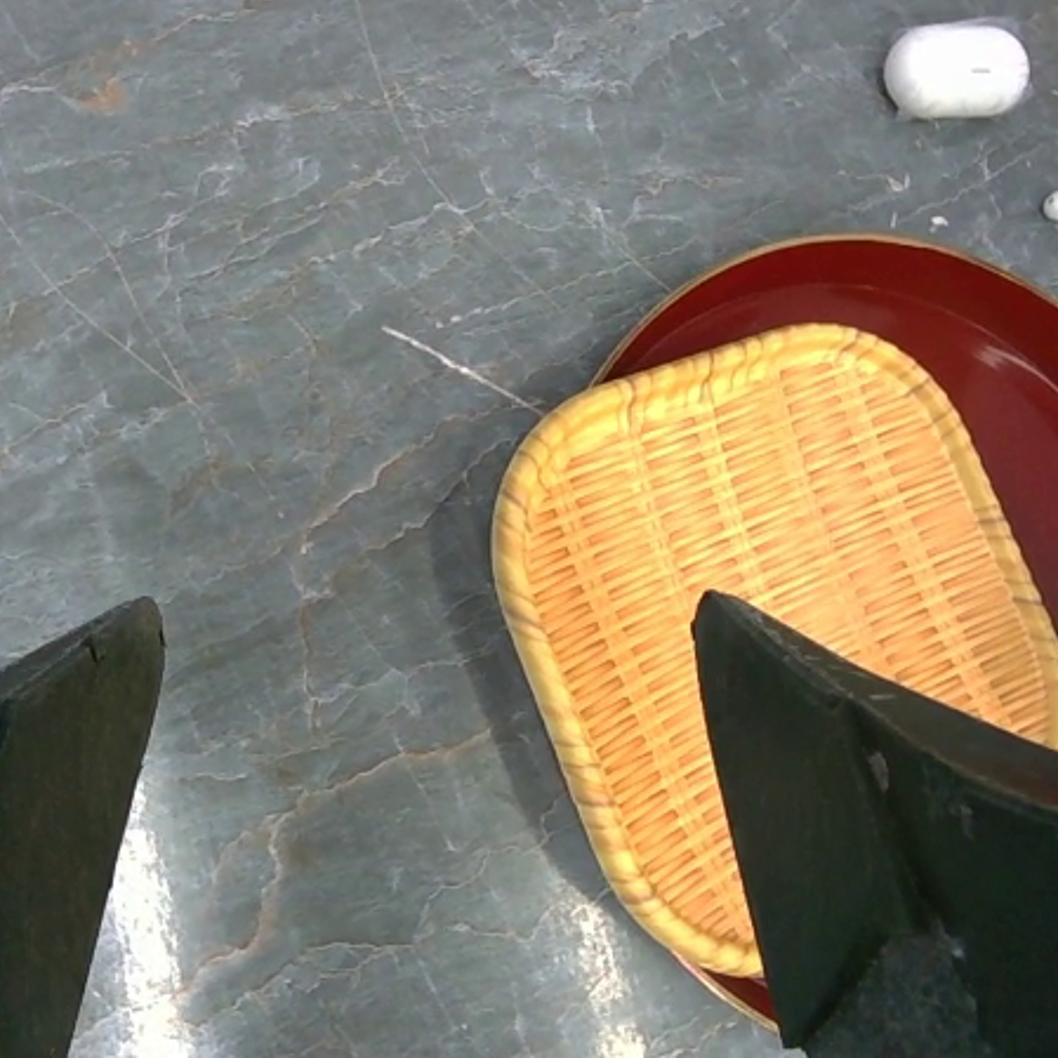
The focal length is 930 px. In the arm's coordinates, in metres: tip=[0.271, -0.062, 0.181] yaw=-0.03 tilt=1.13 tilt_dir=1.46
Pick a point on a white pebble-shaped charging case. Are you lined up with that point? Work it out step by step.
White pebble-shaped charging case: pixel (967, 69)
Going straight down, the gripper lands at: (342, 669)
Error right in the image ≈ 0.259 m
Error up in the image ≈ 0.255 m
Image right, in the arm's axes = (cos(yaw), sin(yaw)) = (cos(-0.03), sin(-0.03)) = (1.000, -0.030)
Image up, in the arm's axes = (-sin(yaw), cos(yaw)) = (0.030, 1.000)
Move = error right × image right + error up × image up = 0.259 × (1.000, -0.030) + 0.255 × (0.030, 1.000) = (0.267, 0.247) m
New position = tip + move = (0.271, -0.062) + (0.267, 0.247) = (0.538, 0.185) m
Distance to move = √(0.267² + 0.247²) = 0.364 m
Lined up (within 0.02 m)? 0.364 ≥ 0.02, so no
